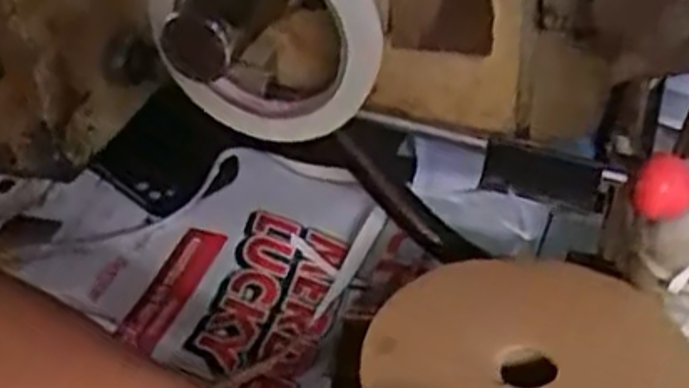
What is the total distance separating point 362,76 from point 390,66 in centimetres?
6.4

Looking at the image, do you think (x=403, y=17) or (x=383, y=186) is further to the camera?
(x=383, y=186)

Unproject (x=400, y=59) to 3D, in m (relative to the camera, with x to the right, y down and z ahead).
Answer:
(0.026, -0.063, 0.468)

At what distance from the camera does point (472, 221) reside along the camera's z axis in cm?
70.2

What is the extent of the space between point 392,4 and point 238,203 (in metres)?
0.30

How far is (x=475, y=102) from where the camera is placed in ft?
1.51

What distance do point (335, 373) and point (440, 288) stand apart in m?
0.15

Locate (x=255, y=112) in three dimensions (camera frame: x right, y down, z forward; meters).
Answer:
(-0.040, -0.036, 0.444)

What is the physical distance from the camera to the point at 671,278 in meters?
0.47

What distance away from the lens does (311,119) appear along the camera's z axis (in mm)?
434

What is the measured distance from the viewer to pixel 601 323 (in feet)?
1.48

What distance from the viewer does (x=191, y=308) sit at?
25.69 inches

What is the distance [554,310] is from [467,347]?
0.148 feet

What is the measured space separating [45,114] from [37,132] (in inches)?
0.49

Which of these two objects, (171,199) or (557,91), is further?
(171,199)

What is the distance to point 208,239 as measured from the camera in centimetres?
70.0

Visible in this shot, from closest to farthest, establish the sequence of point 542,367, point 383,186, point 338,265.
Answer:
point 542,367
point 383,186
point 338,265

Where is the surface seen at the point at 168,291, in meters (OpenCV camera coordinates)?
(-0.121, 0.067, 0.675)

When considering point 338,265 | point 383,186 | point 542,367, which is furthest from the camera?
point 338,265

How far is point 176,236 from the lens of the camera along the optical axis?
706 millimetres

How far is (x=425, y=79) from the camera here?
0.47 m

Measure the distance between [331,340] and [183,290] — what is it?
12.6 cm

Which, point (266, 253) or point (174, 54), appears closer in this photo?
point (174, 54)
